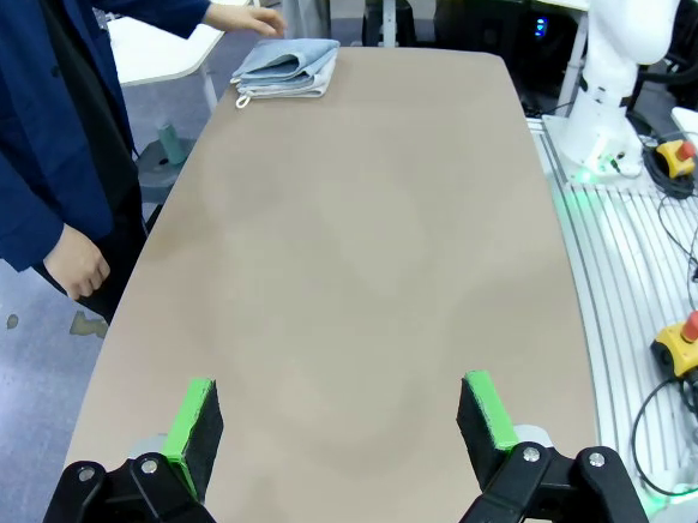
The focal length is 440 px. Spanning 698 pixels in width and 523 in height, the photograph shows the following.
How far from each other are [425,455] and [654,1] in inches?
28.88

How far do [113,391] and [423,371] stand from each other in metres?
0.367

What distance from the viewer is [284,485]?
0.391 metres

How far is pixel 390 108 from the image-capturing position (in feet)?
2.506

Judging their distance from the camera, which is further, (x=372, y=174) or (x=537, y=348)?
(x=372, y=174)

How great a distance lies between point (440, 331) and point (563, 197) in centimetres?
49.8

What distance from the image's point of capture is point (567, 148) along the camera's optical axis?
2.797ft

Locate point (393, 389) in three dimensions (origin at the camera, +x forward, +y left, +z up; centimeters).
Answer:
(45.1, -4.8, -13.7)

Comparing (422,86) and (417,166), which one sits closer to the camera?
(417,166)

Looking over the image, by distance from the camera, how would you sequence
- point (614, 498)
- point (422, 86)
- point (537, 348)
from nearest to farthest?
point (614, 498)
point (537, 348)
point (422, 86)

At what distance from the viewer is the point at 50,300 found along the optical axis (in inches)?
63.76

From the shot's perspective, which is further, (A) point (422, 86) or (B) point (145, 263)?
(A) point (422, 86)

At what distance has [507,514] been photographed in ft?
0.244

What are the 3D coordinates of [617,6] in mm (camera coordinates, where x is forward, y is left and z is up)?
(543, -454, 430)

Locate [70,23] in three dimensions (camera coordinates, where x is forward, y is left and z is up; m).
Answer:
(0.442, 0.377, 0.327)

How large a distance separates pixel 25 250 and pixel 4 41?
25.7cm

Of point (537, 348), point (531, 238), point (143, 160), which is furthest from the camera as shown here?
point (143, 160)

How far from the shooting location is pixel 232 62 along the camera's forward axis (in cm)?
274.9

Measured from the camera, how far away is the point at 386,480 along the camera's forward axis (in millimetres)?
391

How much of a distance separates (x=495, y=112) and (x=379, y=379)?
55.4 cm

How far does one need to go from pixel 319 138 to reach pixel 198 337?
1.291 ft

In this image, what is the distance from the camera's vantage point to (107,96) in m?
0.559

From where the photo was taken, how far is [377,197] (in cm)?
62.5
